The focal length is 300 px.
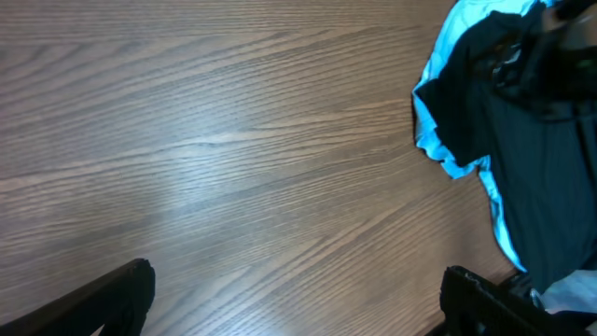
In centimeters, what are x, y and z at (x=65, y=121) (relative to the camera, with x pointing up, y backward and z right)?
(4.7, -30.1, -23.4)

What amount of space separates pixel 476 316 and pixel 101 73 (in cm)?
37.7

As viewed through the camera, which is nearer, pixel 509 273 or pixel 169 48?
pixel 169 48

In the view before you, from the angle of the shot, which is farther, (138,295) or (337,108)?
(337,108)

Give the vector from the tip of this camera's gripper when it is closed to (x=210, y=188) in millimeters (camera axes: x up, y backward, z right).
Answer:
(11, -259, -103)

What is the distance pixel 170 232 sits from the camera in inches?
13.09

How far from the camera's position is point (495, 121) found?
1.832 ft

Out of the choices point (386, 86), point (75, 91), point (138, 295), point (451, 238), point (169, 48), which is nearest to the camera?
point (138, 295)

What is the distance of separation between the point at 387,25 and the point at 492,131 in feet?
0.905

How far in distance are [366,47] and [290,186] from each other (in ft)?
0.826

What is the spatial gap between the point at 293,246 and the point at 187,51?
0.272 m

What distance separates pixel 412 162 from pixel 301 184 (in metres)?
0.202

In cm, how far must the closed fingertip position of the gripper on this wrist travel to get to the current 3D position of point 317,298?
33.5

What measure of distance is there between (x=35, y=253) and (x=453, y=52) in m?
0.659

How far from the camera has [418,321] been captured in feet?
1.535

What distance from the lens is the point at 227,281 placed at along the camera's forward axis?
35.3cm

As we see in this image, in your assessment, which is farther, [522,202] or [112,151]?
[522,202]

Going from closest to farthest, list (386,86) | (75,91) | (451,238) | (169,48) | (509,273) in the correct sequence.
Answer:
(75,91)
(169,48)
(386,86)
(451,238)
(509,273)

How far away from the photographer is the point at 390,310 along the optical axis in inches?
17.62

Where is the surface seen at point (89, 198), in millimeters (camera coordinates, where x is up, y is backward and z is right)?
(-30, -304, -213)

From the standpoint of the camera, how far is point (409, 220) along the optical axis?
47.7cm

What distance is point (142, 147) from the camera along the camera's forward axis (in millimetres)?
328

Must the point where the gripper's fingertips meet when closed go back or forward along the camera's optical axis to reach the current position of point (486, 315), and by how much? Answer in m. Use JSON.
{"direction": "back", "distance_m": 0.022}

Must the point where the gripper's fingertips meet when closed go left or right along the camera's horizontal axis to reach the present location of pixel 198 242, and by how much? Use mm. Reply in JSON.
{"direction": "left", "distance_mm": 114}

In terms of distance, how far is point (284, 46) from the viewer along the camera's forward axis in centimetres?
41.1

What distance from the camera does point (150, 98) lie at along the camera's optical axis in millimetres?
335

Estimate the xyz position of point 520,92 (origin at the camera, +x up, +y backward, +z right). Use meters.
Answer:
(0.094, -0.373, 0.275)
